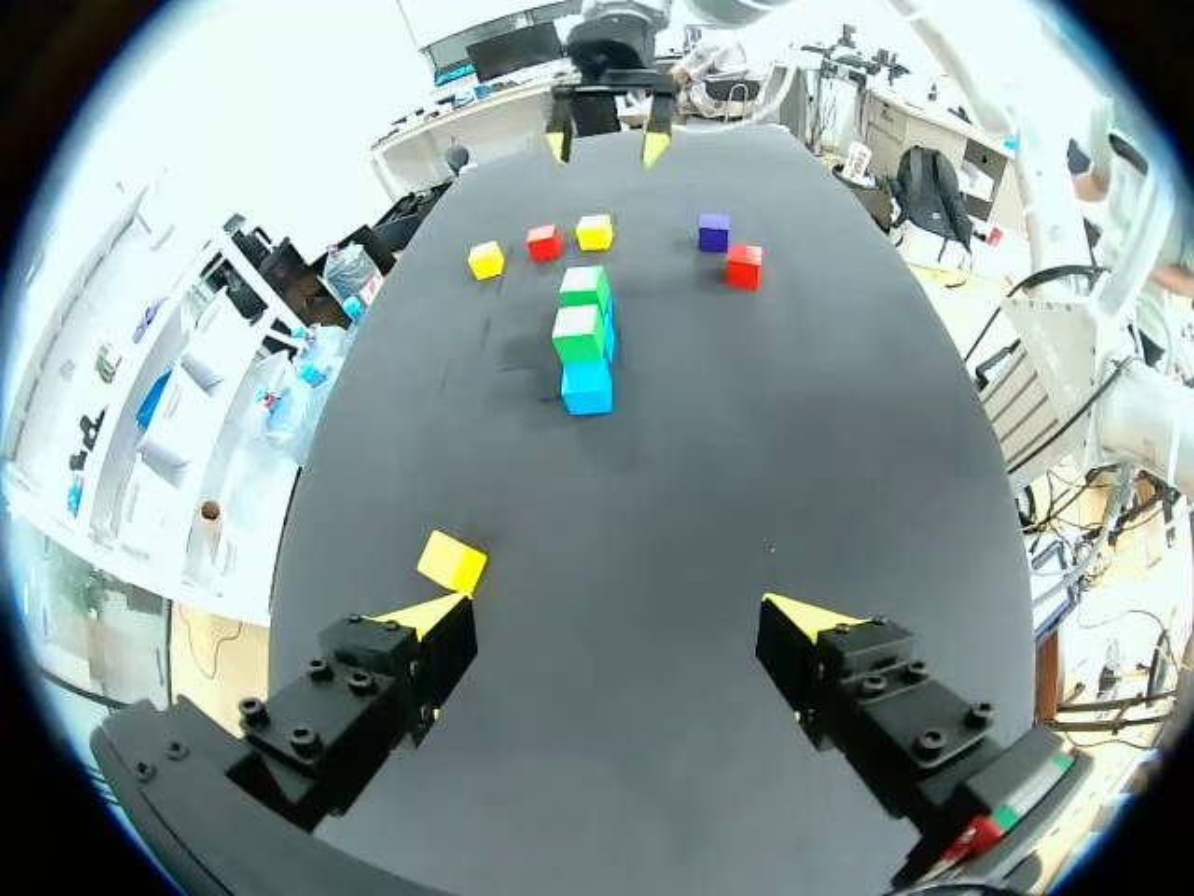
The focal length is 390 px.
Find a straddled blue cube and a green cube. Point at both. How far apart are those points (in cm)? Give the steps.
Straddled blue cube: at (586, 383), depth: about 26.8 cm
Green cube: at (579, 335), depth: about 25.0 cm
Difference across the image: about 3.0 cm
Depth difference = 26.8 - 25.0 = 1.8 cm
Straight-line distance = sqrt(difference across the image^2 + depth difference^2) = sqrt(3.0^2 + 1.8^2) = 3.5 cm
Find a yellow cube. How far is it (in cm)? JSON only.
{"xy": [454, 564], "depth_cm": 22.4}
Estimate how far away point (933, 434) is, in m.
0.23
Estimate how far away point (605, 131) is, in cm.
172.7
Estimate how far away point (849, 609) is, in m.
0.20
